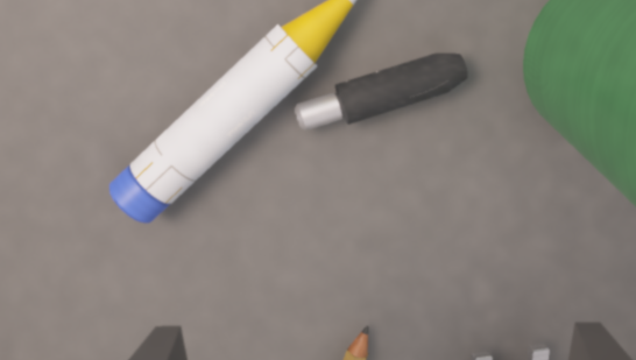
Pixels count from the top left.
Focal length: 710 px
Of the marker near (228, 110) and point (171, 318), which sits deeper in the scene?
point (171, 318)
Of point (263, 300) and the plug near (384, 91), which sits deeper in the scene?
point (263, 300)
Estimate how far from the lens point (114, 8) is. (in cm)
20.1 centimetres
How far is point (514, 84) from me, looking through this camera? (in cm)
22.9 centimetres
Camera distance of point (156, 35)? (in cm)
20.5 centimetres
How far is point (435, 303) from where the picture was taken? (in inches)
10.1 inches
